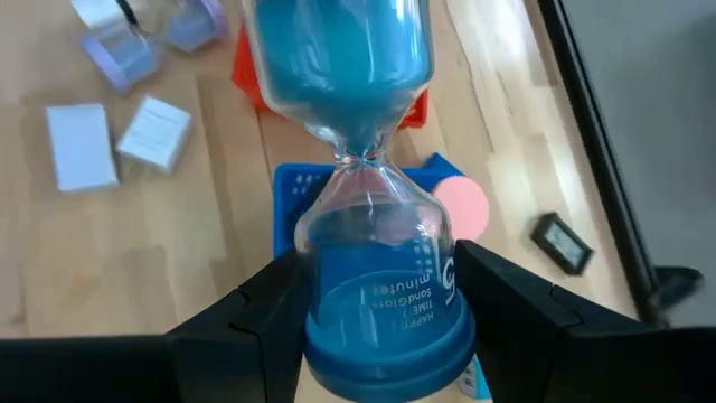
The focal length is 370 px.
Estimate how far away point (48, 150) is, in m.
0.26
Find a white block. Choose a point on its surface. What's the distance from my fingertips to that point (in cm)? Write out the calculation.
Where the fingertips would meet: at (391, 260), depth ≈ 10.9 cm
White block: at (152, 141), depth ≈ 26.6 cm
Ahead = object depth - fingertip depth = 26.6 - 10.9 = 15.7 cm
Right of the fingertips ≈ -15.9 cm
Down from the fingertips ≈ -6.0 cm
Straight-line distance = √(ahead² + right² + down²) = √(15.7² + (-15.9)² + (-6.0)²) = 23.1 cm
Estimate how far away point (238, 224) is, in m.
0.29
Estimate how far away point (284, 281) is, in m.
0.08
